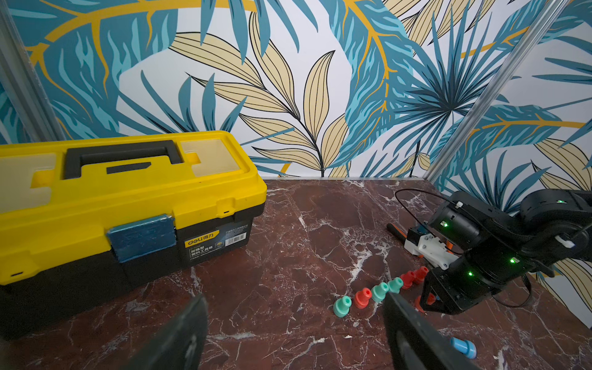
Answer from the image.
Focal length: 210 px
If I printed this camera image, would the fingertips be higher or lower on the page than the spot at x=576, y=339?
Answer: higher
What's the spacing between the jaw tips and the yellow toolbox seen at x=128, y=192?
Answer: 25.9 centimetres
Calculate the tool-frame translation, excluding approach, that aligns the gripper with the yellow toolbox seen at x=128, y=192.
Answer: left: 20.3 centimetres; down: 3.3 centimetres
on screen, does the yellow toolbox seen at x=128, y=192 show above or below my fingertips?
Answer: above
